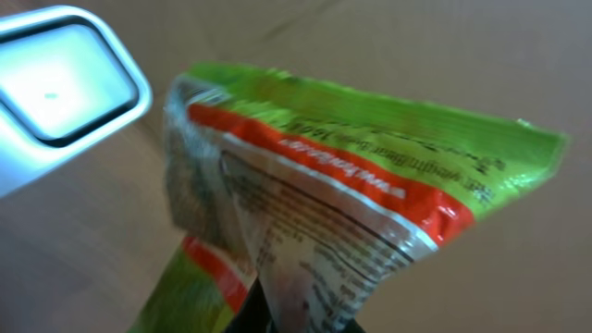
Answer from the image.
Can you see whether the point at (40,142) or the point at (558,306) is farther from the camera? the point at (558,306)
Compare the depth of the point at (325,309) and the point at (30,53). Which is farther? the point at (30,53)
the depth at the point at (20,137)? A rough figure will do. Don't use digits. eighteen centimetres
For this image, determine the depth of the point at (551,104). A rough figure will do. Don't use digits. twenty-nine centimetres
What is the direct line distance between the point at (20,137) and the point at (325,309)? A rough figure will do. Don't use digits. twenty-two centimetres
